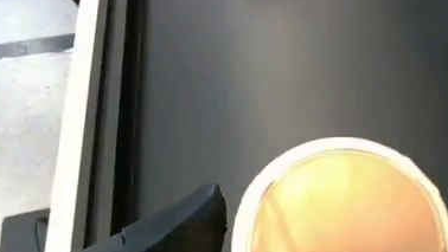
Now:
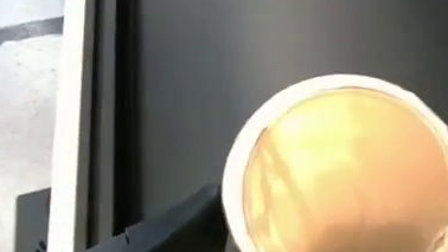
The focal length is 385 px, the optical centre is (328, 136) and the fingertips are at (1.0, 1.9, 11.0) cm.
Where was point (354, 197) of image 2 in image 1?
out of view
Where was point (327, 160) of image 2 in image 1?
[324, 216]
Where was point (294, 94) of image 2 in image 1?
[300, 153]
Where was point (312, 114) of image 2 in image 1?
[312, 173]
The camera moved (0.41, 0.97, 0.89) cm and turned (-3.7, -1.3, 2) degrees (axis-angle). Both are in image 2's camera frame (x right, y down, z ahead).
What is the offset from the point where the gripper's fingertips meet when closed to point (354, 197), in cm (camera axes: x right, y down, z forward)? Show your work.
Same point in image 1: out of view, so can't triangulate
Depth by eye ≈ 9.2 cm
Right of the camera = (x - centre x) × depth / focal length = (354 - 328) × 9.2 / 385 = 0.6 cm
Down from the camera = (y - centre y) × depth / focal length = (197 - 136) × 9.2 / 385 = 1.5 cm
Offset = (right, down, depth) - fingertips = (0.6, 1.5, 9.2) - (1.0, 1.9, 11.0) = (-0.4, -0.4, -1.8) cm
Between the fingers? yes
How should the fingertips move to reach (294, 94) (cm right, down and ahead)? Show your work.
Same point in image 1: (300, 153)
Lens distortion: small
With the camera's turn undone = (300, 153) rotated by (3.7, 1.3, -2) degrees = (309, 129)
Disparity in y = 129 - 94 = 35 px
Pixels from centre = 129 - 136 = -7 px
Depth = (focal length × move down - pixels from centre × move ahead) / disparity = (385 × 0.97 - (-7) × 0.89) / 35 = (373.45 - (-6.23)) / 35 = 379.68 / 35 = 10.8 cm
Right of the camera = (x - centre x) × depth / focal length = (294 - 328) × 10.8 / 385 = -1.0 cm
Down from the camera = (y - centre y) × depth / focal length = (94 - 136) × 10.8 / 385 = -1.2 cm
Offset = (right, down, depth) - fingertips = (-1.0, -1.2, 10.8) - (1.0, 1.9, 11.0) = (-2.0, -3.1, -0.2) cm
Between the fingers? no
